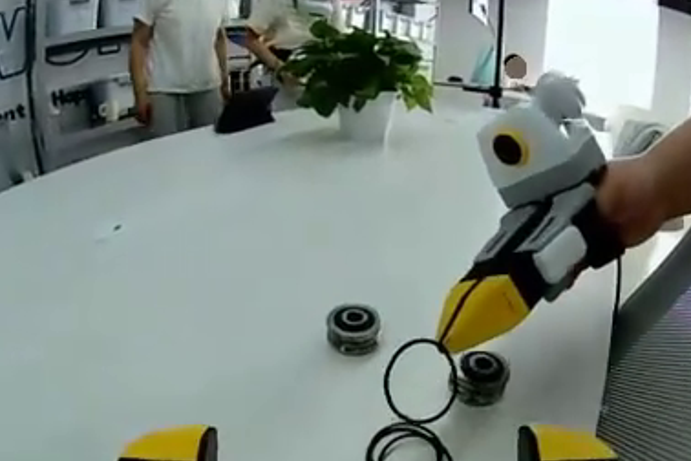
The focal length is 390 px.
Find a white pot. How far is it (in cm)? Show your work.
Pixel: (368, 125)
Edges: (340, 117), (390, 117)
Span in the image = 390 - 340 = 50 px
Real span ≈ 12.0 cm
Distance from the camera = focal length * real span / span in the image = 390 * 12.0 / 50 = 93.6 cm
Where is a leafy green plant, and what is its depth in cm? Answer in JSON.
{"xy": [344, 70], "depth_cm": 80.5}
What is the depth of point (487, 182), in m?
0.680
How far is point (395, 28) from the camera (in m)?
3.438
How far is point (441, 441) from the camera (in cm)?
21.5
